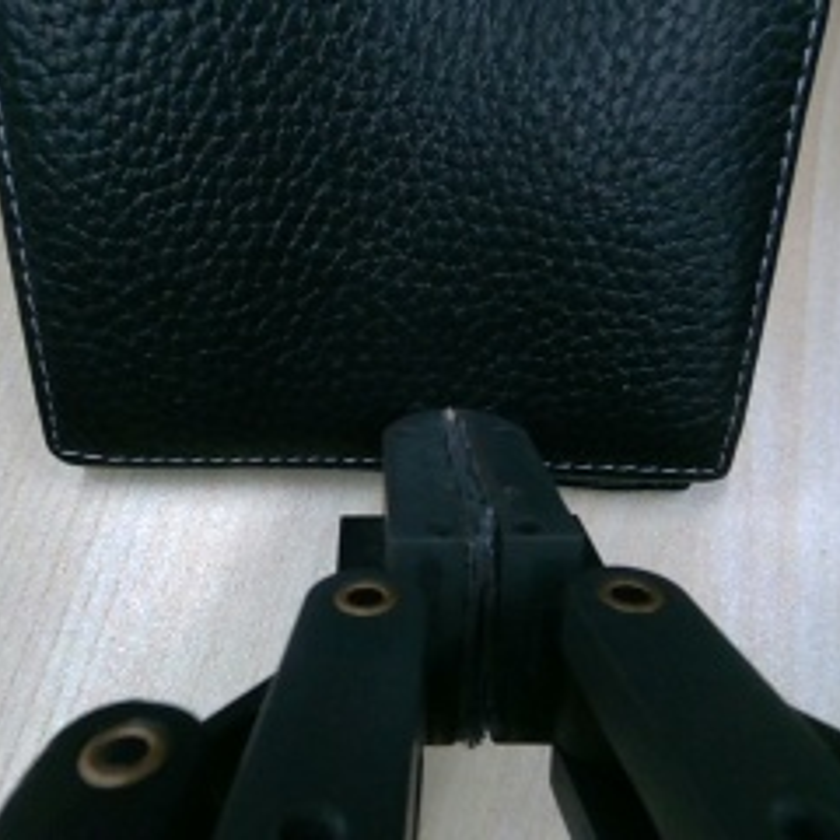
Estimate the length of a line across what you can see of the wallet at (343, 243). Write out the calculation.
True size: about 9.6 cm
Edge pixels: (8, 243), (778, 243)
Size in the image = 778 - 8 = 770 px
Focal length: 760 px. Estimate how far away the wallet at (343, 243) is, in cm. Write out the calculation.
Distance = focal length * true size / size in the image = 760 * 9.6 / 770 = 9.5 cm
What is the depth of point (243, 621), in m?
0.111
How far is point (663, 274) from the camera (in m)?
0.096
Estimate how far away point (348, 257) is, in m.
0.095
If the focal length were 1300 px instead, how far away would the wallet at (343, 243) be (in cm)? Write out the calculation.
Distance = focal length * true size / size in the image = 1300 * 9.6 / 770 = 16.2 cm
